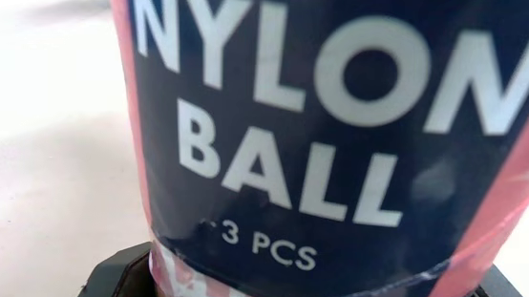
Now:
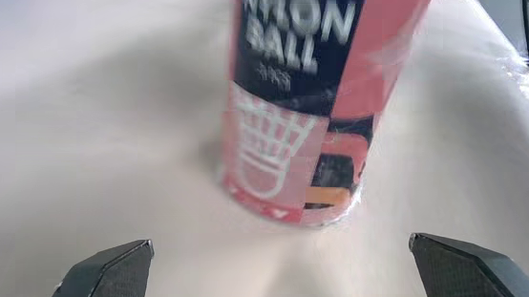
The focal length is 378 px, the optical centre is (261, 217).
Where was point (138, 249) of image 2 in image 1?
on the gripper
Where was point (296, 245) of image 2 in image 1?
out of view
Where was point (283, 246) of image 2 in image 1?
out of view
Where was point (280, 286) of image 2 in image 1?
out of view
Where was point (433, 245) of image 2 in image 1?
on the gripper
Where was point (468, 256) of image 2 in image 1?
on the gripper
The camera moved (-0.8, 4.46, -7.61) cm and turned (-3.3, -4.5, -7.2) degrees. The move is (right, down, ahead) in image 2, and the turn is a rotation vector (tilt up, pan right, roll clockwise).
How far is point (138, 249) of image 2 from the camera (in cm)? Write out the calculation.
Same point in image 1: it moves with the camera, so can't triangulate
Depth by eye ≈ 9.2 cm
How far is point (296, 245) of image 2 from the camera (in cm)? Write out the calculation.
Same point in image 1: out of view, so can't triangulate
Depth by eye ≈ 14.3 cm
